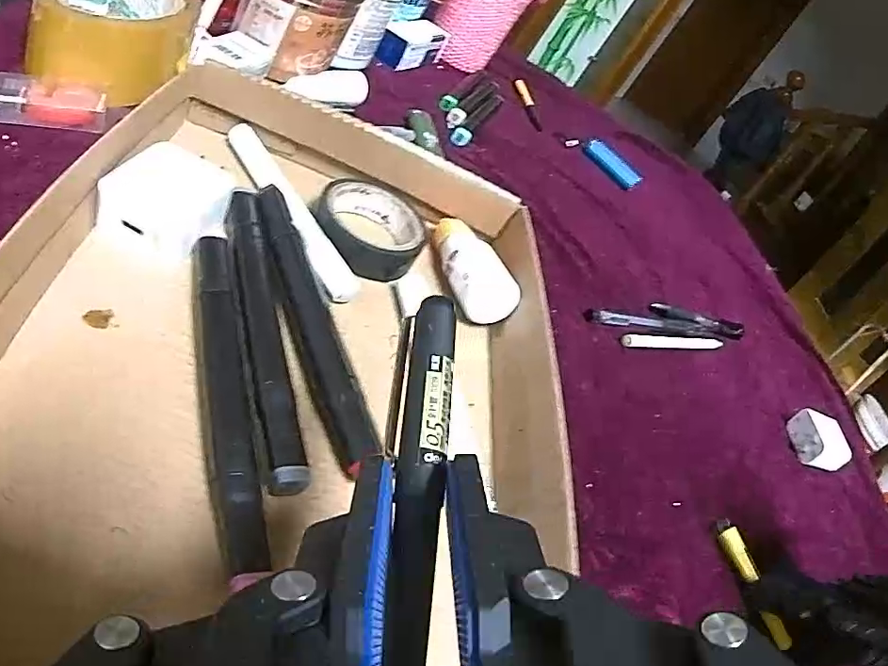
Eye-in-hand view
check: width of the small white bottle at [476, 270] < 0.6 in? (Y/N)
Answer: N
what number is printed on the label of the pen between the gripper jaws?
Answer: 0.5
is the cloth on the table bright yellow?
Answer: no, it's purple
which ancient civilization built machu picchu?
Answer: the inca built machu picchu in the 15th century.
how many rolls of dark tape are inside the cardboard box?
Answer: there's one roll of dark tape in the box.
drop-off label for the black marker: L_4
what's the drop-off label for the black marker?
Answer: L_4
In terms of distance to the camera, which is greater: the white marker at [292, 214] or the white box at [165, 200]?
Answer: the white marker
